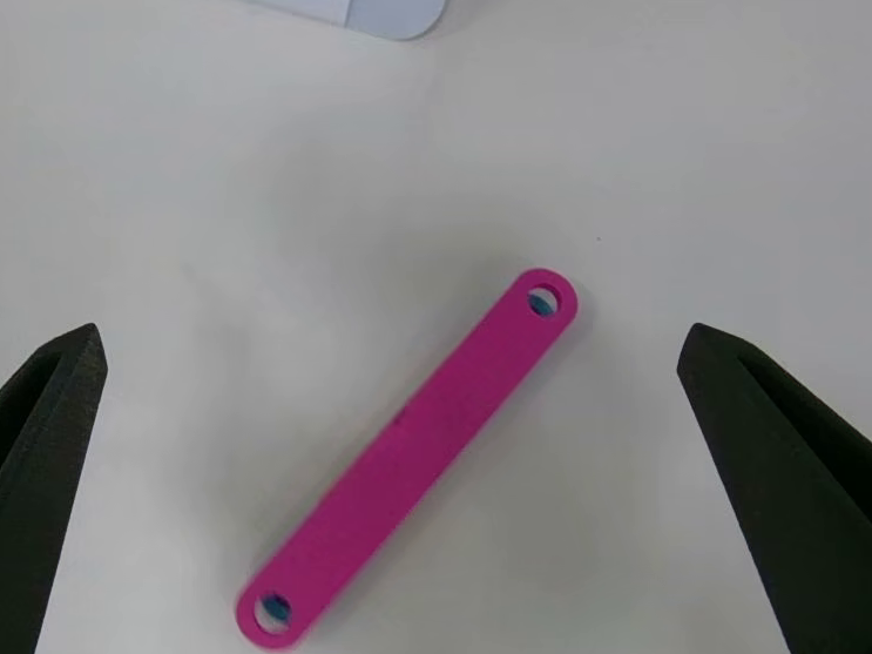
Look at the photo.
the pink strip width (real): 20 mm
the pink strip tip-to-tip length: 131 mm
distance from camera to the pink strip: 202 mm
